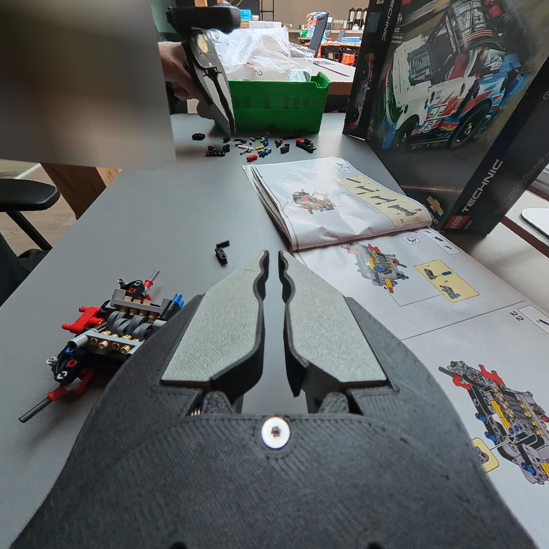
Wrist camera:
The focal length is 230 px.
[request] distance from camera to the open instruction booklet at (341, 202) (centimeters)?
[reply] 33.9 cm
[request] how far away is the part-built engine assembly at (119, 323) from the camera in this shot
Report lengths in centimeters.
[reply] 16.6 cm
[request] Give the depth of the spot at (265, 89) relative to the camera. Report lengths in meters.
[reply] 0.522 m
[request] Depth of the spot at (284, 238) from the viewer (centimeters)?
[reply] 28.8 cm
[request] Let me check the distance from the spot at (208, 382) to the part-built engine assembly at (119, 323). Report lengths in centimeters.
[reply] 13.9 cm
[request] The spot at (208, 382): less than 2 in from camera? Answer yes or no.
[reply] no
